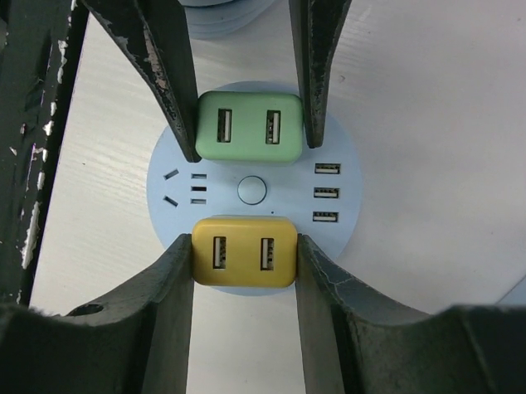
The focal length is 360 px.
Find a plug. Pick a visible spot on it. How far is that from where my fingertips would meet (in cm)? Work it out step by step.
Where the fingertips would meet: at (245, 240), depth ≈ 15.0 cm
Plug: at (242, 245), depth ≈ 13.4 cm
Ahead = object depth - fingertip depth = 13.4 - 15.0 = -1.6 cm
Right of the fingertips ≈ -0.1 cm
Down from the fingertips ≈ 0.0 cm
Straight-line distance = sqrt(ahead^2 + right^2 + down^2) = sqrt((-1.6)^2 + (-0.1)^2 + 0.0^2) = 1.6 cm
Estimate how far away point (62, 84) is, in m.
0.215
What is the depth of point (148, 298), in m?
0.082
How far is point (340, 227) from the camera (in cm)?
17.6
